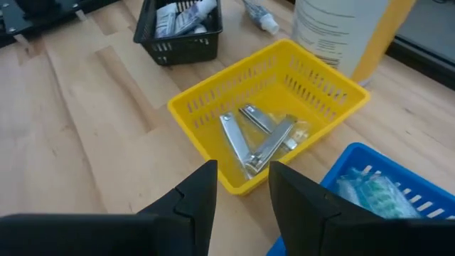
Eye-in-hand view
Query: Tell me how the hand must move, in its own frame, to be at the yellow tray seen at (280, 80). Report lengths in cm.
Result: right by 5.7 cm / up by 1.2 cm / forward by 19.3 cm
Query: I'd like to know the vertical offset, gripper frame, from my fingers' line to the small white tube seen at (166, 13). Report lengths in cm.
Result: up by 9.9 cm
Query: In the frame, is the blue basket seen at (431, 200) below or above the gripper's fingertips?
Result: below
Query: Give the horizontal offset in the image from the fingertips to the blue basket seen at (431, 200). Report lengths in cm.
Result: right by 13.3 cm
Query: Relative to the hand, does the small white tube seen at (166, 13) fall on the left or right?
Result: left
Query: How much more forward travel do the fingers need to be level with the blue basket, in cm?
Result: ~3.6 cm
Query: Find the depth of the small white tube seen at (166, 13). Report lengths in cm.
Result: ~35.0 cm
